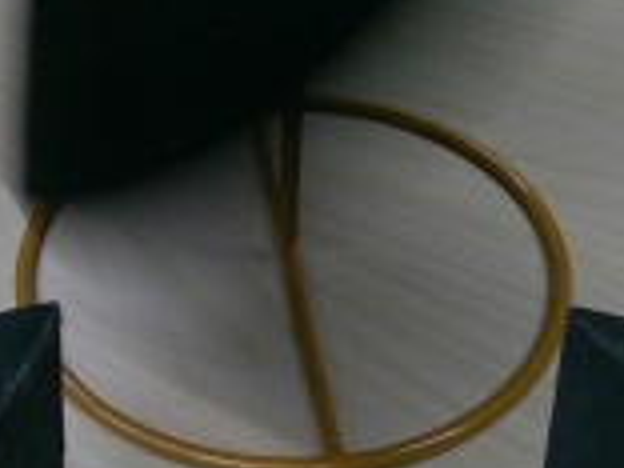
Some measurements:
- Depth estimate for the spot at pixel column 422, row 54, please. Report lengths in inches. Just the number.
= 13.8
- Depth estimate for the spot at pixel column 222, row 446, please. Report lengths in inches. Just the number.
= 8.3
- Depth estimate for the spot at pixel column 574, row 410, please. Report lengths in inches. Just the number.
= 3.8
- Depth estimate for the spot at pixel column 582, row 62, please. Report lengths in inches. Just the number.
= 13.8
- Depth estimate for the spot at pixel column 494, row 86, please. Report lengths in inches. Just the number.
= 13.2
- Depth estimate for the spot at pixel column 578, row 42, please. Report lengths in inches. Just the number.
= 14.2
